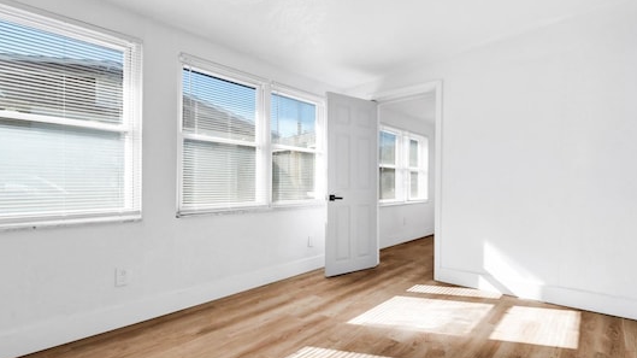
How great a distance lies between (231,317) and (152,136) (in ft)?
5.49

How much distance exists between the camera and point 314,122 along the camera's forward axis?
470cm

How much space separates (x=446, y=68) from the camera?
3.90m

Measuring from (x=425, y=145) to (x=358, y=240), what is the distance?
3894 millimetres

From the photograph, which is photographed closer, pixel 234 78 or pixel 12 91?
pixel 12 91

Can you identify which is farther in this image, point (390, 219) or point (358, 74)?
point (390, 219)

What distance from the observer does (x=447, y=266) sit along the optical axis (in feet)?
12.5

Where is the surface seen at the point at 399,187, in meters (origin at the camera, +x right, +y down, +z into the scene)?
(1.55, 0.17, 6.53)

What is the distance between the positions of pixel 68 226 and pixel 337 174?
2724 millimetres

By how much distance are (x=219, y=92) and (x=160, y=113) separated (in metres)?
0.71

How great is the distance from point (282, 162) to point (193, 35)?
1630 millimetres

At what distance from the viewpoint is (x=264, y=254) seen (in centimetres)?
379

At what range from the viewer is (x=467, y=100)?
3.72 meters

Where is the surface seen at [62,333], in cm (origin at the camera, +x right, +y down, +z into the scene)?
(-181, 109, 235)

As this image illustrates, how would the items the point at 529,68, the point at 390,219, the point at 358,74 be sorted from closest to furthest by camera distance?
the point at 529,68
the point at 358,74
the point at 390,219

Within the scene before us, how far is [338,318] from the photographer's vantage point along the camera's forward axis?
280 cm

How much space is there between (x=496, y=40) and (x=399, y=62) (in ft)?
3.34

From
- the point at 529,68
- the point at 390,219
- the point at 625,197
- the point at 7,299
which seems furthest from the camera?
the point at 390,219

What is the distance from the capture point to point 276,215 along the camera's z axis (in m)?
3.97

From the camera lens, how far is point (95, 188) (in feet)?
8.53

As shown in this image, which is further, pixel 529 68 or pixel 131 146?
pixel 529 68

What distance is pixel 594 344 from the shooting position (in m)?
2.32

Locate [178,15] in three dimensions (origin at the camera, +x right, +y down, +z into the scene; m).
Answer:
(-1.16, -1.36, 2.88)
